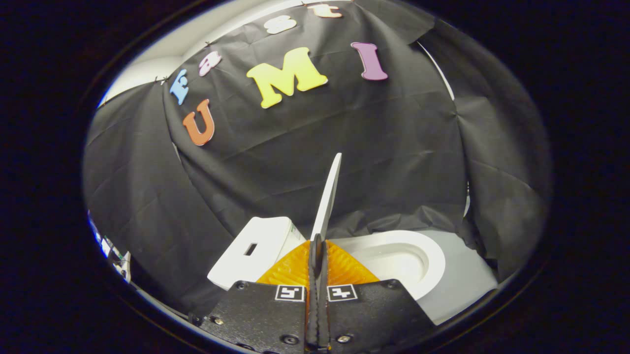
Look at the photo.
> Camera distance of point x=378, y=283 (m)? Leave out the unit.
0.068
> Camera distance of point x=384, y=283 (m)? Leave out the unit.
0.067
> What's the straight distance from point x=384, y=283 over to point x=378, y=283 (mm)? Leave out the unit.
3
